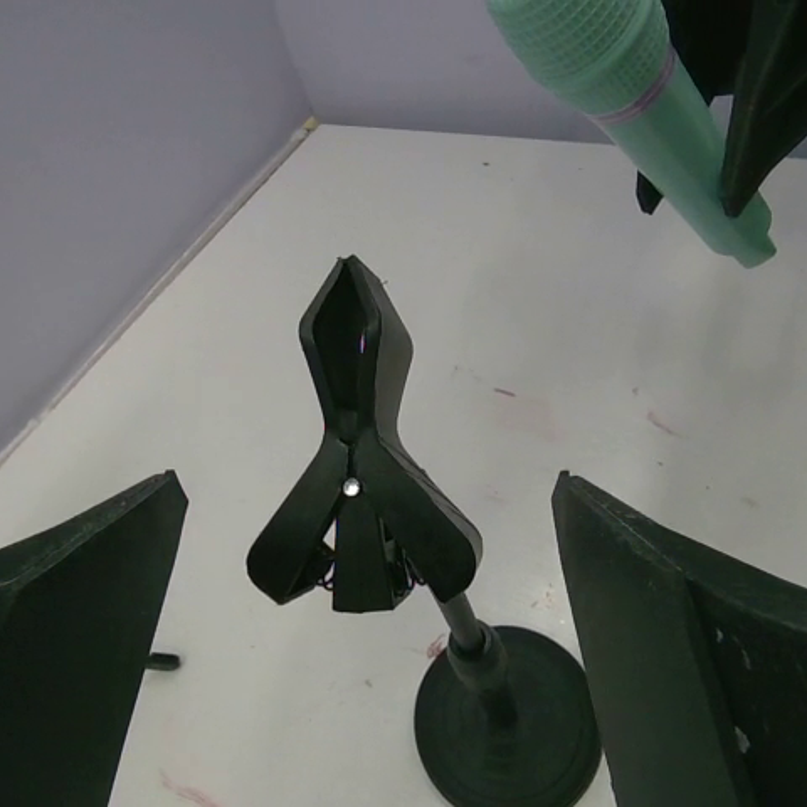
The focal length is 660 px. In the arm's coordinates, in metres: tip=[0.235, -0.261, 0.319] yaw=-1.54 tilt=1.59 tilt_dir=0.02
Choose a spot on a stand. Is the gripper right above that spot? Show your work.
Stand: at (508, 735)
Where the gripper would land: (366, 494)
Error right in the picture ≈ 0.000 m
Error up in the picture ≈ 0.021 m, after correcting for the viewing angle (in raw pixels, the point is below the landing spot)
Picture right, in the arm's axes = (cos(yaw), sin(yaw)) = (cos(-1.54), sin(-1.54)) = (0.031, -1.000)
Picture up, in the arm's axes = (-sin(yaw), cos(yaw)) = (1.000, 0.031)
Move = error right × picture right + error up × picture up = 0.000 × (0.031, -1.000) + 0.021 × (1.000, 0.031) = (0.021, 0.001) m
Goal = tip + move = (0.235, -0.261) + (0.021, 0.001) = (0.256, -0.260) m
Distance to move = √(0.021² + 0.001²) = 0.021 m
Lined up (within 0.02 m)? 0.021 ≥ 0.02, so no
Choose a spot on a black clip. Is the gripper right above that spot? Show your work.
Black clip: at (402, 537)
Where the gripper would land: (366, 494)
Error right in the picture ≈ 0.009 m
Error up in the picture ≈ -0.012 m
Picture right, in the arm's axes = (cos(yaw), sin(yaw)) = (cos(-1.54), sin(-1.54)) = (0.031, -1.000)
Picture up, in the arm's axes = (-sin(yaw), cos(yaw)) = (1.000, 0.031)
Move = error right × picture right + error up × picture up = 0.009 × (0.031, -1.000) + (-0.012) × (1.000, 0.031) = (-0.012, -0.009) m
Goal = tip + move = (0.235, -0.261) + (-0.012, -0.009) = (0.223, -0.270) m
Distance to move = √((-0.012)² + (-0.009)²) = 0.015 m
Lined up (within 0.02 m)? 0.015 < 0.02, so yes
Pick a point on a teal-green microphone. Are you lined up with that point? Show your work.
Teal-green microphone: at (601, 54)
Where the gripper would land: (366, 494)
Error right in the picture ≈ 0.081 m
Error up in the picture ≈ 0.138 m
Picture right, in the arm's axes = (cos(yaw), sin(yaw)) = (cos(-1.54), sin(-1.54)) = (0.031, -1.000)
Picture up, in the arm's axes = (-sin(yaw), cos(yaw)) = (1.000, 0.031)
Move = error right × picture right + error up × picture up = 0.081 × (0.031, -1.000) + 0.138 × (1.000, 0.031) = (0.141, -0.077) m
Goal = tip + move = (0.235, -0.261) + (0.141, -0.077) = (0.376, -0.338) m
Distance to move = √(0.141² + (-0.077)²) = 0.161 m
Lined up (within 0.02 m)? 0.161 ≥ 0.02, so no
